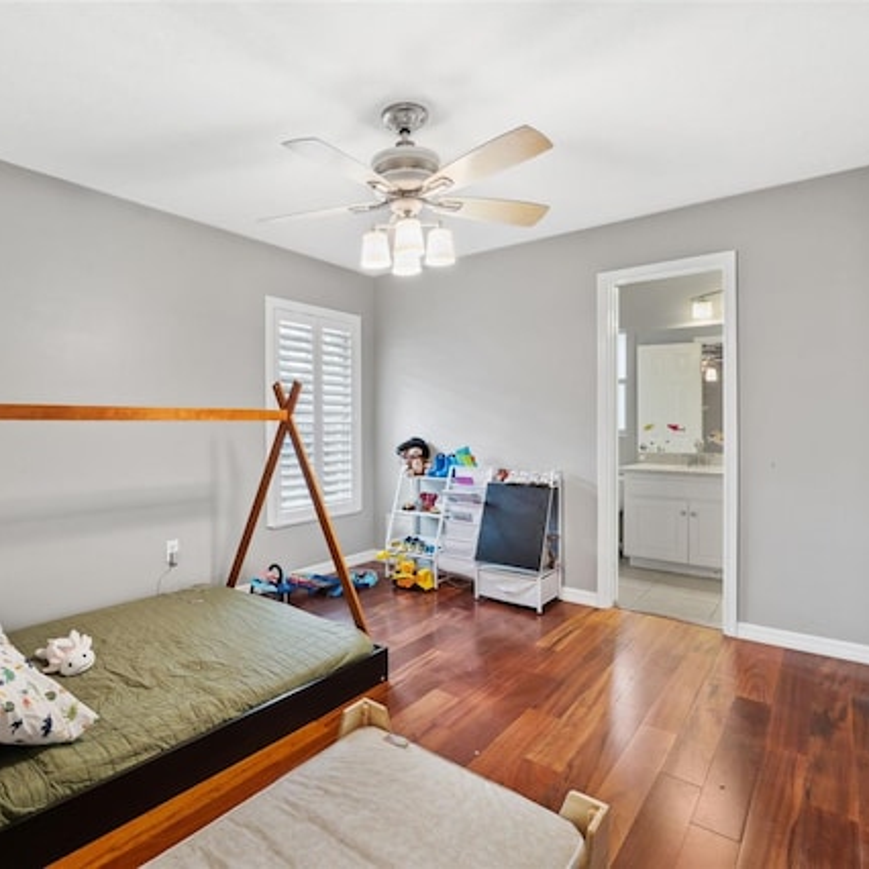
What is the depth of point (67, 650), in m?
2.273
